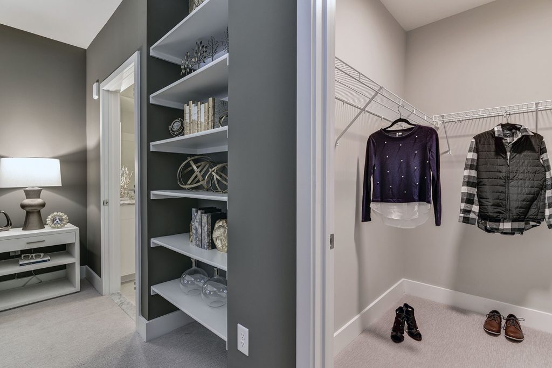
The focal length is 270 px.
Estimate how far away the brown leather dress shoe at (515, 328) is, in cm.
196.5
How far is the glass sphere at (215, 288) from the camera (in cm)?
176.4
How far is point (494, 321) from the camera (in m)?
2.039
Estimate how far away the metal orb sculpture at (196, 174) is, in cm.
201.4
